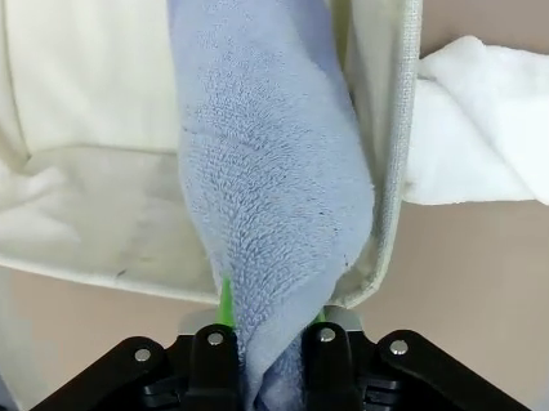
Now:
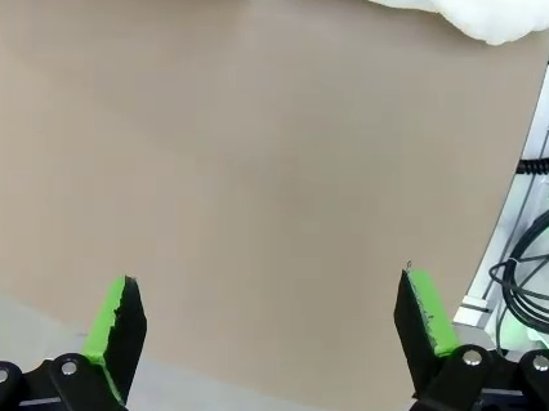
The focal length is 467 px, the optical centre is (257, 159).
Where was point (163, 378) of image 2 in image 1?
hidden
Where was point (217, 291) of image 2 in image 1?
out of view
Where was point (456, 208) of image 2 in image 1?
out of view
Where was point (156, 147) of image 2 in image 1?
hidden
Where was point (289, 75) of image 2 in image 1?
[398, 255]
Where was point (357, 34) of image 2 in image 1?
[465, 203]
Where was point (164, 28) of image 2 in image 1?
hidden
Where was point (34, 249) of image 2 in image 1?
hidden
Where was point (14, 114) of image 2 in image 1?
[106, 321]
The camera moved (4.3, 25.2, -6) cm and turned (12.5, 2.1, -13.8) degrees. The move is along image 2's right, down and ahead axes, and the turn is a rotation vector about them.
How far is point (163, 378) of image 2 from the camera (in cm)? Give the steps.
Match in image 1: hidden, so can't triangulate
Estimated depth: about 147.8 cm
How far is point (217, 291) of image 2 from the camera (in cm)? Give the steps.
Match in image 1: out of view, so can't triangulate
Estimated depth: about 44.6 cm
